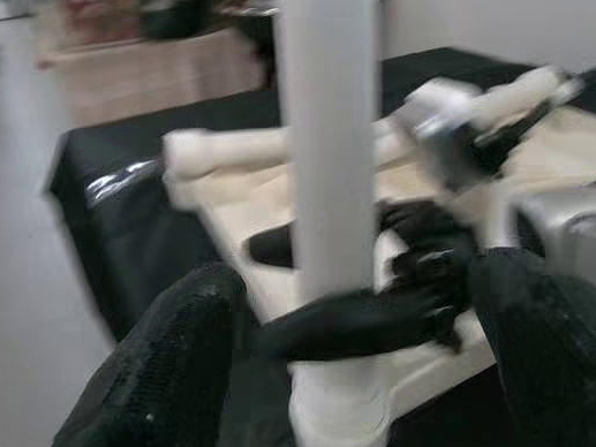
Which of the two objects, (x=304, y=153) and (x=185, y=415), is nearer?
(x=185, y=415)

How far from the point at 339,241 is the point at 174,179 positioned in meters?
0.329

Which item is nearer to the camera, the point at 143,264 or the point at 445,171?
the point at 445,171

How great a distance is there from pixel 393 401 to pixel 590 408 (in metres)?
0.238

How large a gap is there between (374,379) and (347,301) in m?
0.064

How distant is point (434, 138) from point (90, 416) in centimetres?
20.4

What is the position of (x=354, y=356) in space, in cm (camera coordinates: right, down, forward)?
(2.3, 5.5, 19.2)

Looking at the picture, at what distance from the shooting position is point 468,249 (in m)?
0.220

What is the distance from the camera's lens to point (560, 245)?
22.4 centimetres

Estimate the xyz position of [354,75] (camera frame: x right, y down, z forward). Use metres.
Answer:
(0.019, -0.050, 0.158)

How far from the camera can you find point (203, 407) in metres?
0.077

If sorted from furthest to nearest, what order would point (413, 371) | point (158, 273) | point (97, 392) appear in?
point (158, 273), point (413, 371), point (97, 392)

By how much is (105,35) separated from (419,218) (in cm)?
112.7

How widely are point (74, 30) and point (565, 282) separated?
1.246m

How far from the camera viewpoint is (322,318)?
18.8cm

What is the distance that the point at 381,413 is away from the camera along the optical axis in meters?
0.250

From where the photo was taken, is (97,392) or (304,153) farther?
(304,153)

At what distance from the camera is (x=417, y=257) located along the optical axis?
210mm

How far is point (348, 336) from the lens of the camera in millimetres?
186

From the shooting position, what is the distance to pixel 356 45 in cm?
15.4

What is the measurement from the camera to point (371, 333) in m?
0.186

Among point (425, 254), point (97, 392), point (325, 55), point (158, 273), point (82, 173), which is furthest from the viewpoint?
point (82, 173)

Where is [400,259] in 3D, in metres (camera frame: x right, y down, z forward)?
(0.048, 0.017, 0.216)
